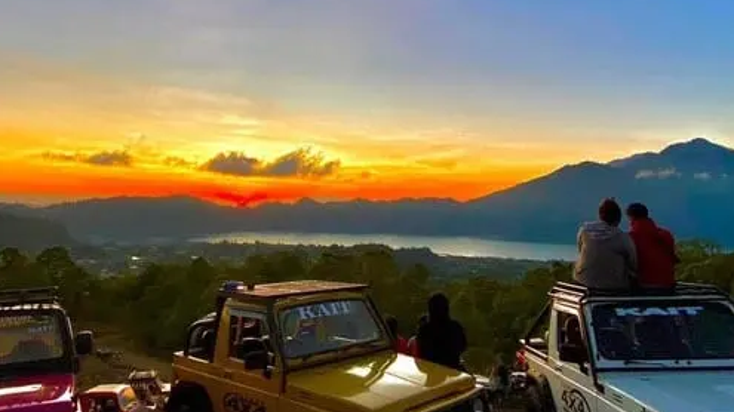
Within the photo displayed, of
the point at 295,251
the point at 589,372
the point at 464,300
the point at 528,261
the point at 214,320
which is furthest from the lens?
the point at 528,261

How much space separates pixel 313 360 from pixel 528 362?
323 centimetres

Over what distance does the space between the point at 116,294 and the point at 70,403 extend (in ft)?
143

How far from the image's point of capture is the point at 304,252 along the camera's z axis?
48.0 m

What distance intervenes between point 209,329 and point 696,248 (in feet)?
165

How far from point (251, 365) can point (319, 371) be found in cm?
63

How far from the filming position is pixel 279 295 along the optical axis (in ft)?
21.3

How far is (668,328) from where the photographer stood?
20.9 ft

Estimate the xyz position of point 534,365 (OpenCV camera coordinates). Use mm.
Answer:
(1952, 1869, 7993)

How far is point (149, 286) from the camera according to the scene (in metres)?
45.7

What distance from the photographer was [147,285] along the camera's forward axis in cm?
4652

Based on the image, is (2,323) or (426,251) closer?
(2,323)

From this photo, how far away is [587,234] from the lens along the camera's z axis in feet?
25.1

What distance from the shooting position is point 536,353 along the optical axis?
8019 mm

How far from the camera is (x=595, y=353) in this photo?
622 centimetres

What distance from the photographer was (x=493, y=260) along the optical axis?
66.5 meters

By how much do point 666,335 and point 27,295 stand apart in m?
6.66

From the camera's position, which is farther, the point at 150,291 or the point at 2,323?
the point at 150,291

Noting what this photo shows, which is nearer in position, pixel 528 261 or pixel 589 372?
pixel 589 372

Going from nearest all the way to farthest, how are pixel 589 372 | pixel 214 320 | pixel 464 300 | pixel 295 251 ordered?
pixel 589 372 < pixel 214 320 < pixel 464 300 < pixel 295 251

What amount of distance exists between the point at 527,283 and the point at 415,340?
37358 mm

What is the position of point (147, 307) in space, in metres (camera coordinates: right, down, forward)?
(-13.97, 6.47, 42.71)

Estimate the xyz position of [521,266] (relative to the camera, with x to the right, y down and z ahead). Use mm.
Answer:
(13140, 5201, 59041)
